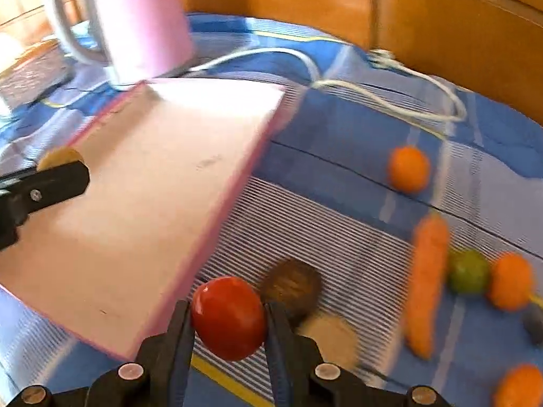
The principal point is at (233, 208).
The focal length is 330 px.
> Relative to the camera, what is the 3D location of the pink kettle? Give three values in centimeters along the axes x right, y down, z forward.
(-12.0, -27.0, 35.4)
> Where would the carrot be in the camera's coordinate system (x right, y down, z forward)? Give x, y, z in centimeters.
(12.5, 3.2, 17.4)
